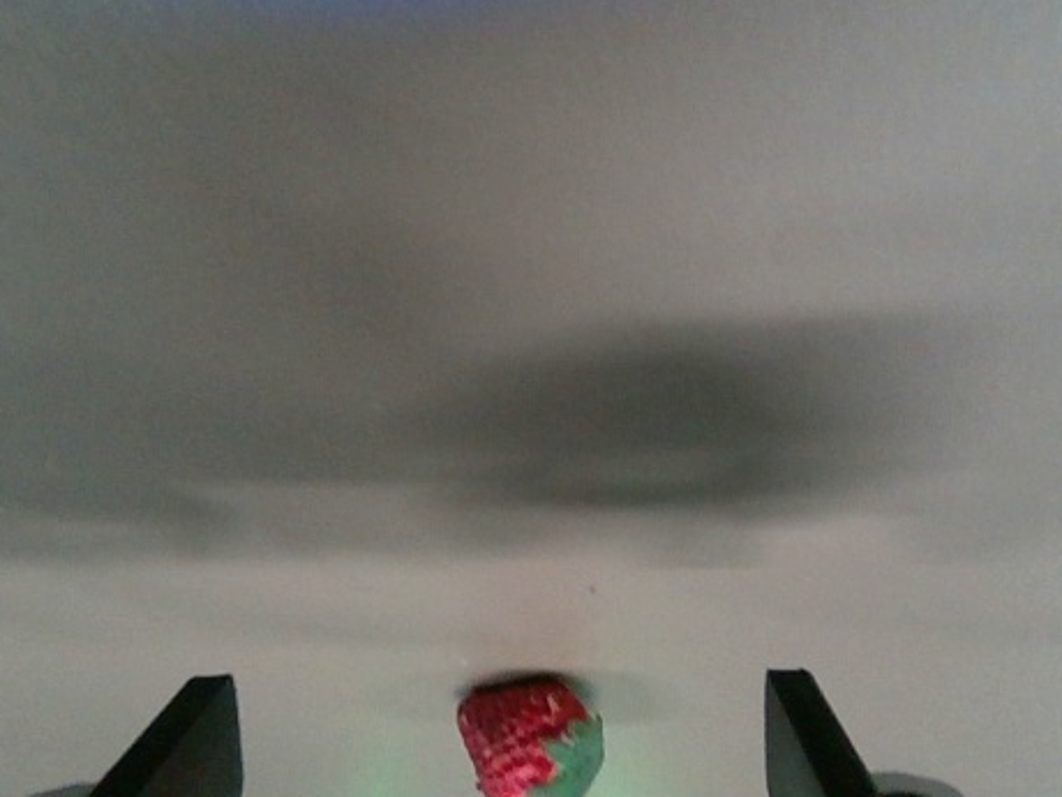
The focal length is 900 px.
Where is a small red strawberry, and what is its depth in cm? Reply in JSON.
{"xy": [534, 738], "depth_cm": 20.5}
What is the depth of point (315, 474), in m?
0.168
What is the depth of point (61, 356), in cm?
14.9
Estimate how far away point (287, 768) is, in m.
0.268
